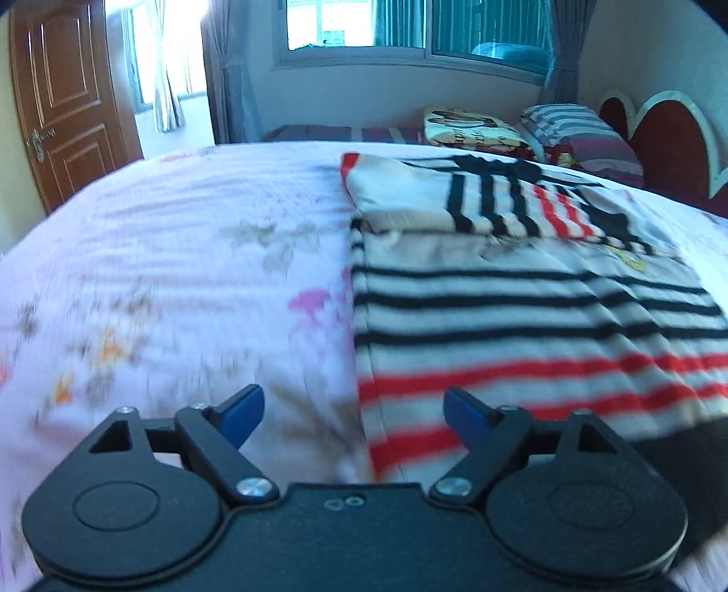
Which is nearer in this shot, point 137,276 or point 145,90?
point 137,276

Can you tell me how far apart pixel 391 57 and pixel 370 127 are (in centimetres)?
43.5

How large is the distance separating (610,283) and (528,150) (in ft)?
3.847

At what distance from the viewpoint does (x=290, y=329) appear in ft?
0.681

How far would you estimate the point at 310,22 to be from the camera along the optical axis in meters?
1.362

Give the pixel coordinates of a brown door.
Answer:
(64,105)

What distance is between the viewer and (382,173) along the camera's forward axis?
14.87 inches

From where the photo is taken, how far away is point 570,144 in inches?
43.94

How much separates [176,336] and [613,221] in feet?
1.583

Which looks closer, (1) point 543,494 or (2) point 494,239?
(1) point 543,494

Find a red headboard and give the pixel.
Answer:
(674, 141)

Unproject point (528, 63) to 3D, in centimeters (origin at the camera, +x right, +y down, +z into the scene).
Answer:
(106.5, -152.0, 146.2)

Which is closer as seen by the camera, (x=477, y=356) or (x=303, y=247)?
(x=477, y=356)

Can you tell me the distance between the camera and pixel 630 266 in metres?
0.268

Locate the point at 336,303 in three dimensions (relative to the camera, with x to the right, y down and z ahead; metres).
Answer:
(-0.012, -0.004, 0.225)

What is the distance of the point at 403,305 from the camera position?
8.58 inches

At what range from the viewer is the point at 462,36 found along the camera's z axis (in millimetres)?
1445

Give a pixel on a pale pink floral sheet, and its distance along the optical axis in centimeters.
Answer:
[159, 283], 23.8 centimeters

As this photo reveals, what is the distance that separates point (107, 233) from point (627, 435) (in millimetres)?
495

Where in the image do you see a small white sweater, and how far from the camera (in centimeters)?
(523, 296), 22.7 centimeters

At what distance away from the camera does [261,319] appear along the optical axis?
213mm
